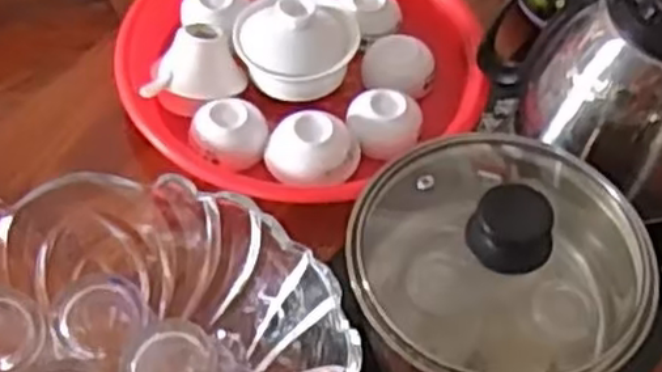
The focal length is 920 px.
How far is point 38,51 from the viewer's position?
117.4 cm

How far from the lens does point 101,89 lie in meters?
0.648

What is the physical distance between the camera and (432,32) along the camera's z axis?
0.692 metres

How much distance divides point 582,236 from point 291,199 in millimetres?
185

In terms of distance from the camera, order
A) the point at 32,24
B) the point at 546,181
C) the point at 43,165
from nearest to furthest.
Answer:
the point at 546,181, the point at 43,165, the point at 32,24

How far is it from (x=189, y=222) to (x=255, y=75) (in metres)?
0.171

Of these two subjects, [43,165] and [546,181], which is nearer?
[546,181]

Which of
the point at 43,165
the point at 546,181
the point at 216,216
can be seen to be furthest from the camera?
the point at 43,165

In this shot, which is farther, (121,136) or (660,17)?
(121,136)

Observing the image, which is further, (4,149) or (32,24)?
(32,24)

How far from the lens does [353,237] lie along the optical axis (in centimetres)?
49.1

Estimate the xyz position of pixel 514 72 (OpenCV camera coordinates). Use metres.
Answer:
(0.122, -0.075, 0.615)

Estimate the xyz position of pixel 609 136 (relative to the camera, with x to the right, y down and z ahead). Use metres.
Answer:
(0.171, -0.030, 0.566)

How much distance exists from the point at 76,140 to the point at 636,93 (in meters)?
0.366

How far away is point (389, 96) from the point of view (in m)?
0.632

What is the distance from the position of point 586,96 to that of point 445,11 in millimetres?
156

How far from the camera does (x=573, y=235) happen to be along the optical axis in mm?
551

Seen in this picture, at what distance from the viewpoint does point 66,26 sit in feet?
3.946

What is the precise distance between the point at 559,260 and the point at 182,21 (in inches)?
12.62

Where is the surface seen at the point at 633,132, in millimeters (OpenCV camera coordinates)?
(185, -32, 560)

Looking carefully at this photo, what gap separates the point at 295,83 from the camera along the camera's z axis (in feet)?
2.068

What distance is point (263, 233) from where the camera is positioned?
0.492 meters

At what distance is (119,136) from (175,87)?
5.2cm
